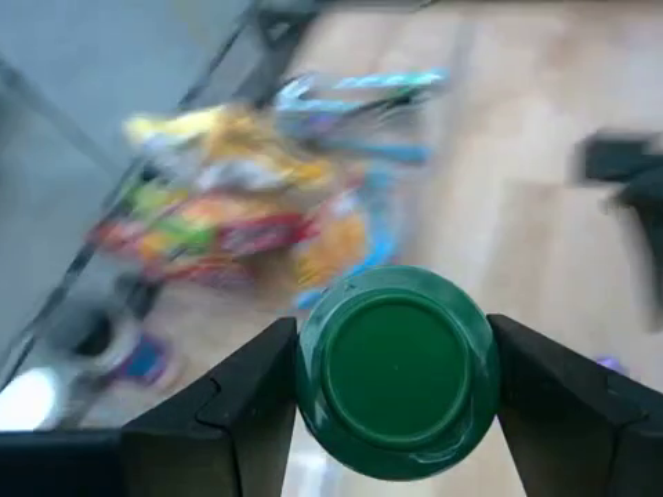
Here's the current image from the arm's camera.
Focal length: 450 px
Is pixel (435, 209) more remote from the camera than the green-capped jar seen at (398, 373)?
yes
Is pixel (557, 460) more remote from the camera than pixel (554, 140)?
no
Is pixel (184, 167) more remote from the camera than pixel (163, 72)?
no
Is pixel (394, 430) more remote from the camera than pixel (626, 258)?
no
Kindly provide the distance between the green-capped jar seen at (398, 373) and pixel (435, 209). (in cm)
distance from the green-capped jar seen at (398, 373) to pixel (435, 209) is roughly 35.9 cm
Calculate the distance from pixel (184, 167) to pixel (626, 258). (in cm)
distance from pixel (184, 167) to pixel (626, 258) is roughly 37.1 cm
What's the distance between pixel (557, 460) and pixel (394, 430)? (in cm)
Going straight from pixel (557, 460) to pixel (394, 430) covers 2.7 cm.
